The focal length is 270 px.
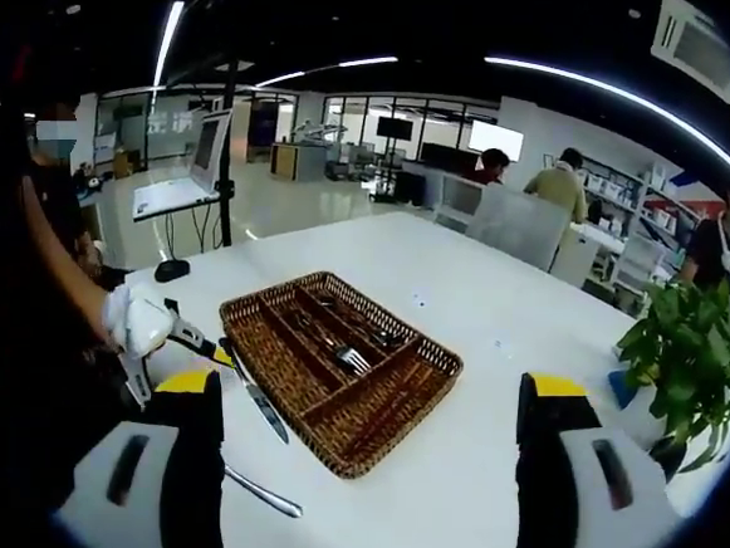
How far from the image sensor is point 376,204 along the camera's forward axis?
4448mm

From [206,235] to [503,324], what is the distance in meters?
3.088

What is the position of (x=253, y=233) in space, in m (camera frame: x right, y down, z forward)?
(-1.286, -0.456, 2.829)

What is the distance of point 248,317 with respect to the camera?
1.538 feet

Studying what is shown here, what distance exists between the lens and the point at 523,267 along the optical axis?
34.81 inches

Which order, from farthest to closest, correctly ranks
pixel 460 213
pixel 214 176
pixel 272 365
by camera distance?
pixel 460 213 → pixel 214 176 → pixel 272 365

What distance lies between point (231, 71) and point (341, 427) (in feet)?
3.172

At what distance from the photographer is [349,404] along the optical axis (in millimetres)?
346

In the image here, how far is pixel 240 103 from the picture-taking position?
4.984m

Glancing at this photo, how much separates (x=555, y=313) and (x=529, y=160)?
17.088 ft

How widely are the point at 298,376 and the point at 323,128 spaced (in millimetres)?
5959

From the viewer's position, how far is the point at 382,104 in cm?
549.4

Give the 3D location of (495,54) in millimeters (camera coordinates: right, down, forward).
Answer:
(1802, -2969, 2348)

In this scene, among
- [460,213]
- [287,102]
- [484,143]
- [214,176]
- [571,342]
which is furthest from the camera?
[287,102]

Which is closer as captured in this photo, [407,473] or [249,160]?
[407,473]

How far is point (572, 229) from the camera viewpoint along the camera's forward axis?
6.539 ft

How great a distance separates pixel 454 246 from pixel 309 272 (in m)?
0.570

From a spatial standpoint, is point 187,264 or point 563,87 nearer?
point 187,264

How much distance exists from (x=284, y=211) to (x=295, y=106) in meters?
3.917

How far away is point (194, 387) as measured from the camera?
0.080m

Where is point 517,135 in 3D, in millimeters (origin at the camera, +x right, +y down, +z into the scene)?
(1742, -1557, 2353)

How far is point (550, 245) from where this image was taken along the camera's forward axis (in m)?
0.921

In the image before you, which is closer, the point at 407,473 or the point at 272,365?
the point at 407,473
